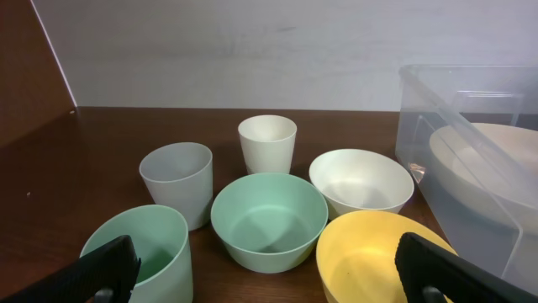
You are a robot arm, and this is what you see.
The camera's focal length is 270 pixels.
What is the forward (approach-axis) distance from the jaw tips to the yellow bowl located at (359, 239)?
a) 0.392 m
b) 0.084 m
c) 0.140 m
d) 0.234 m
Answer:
c)
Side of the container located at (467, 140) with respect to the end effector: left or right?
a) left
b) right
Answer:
b)
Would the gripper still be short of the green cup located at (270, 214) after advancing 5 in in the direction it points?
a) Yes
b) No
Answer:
a)
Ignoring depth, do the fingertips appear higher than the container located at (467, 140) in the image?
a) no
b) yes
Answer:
a)
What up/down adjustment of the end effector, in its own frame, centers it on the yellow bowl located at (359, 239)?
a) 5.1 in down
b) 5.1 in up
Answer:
a)
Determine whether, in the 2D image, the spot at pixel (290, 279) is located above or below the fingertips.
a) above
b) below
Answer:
b)
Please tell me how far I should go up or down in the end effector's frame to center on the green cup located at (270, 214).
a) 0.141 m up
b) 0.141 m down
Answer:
b)
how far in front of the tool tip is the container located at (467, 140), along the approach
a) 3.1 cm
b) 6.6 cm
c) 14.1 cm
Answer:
c)
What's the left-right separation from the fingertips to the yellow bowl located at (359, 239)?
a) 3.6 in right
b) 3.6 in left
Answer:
a)
